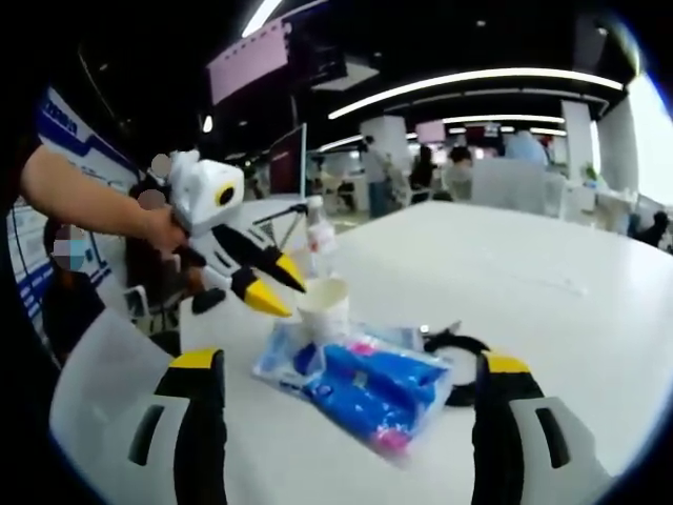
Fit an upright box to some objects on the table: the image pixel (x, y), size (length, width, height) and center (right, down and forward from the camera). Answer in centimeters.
1. blue plastic package: [374, 385], [24.3, 15.5, 5.2], [1.1, 12.3, 23.8] cm

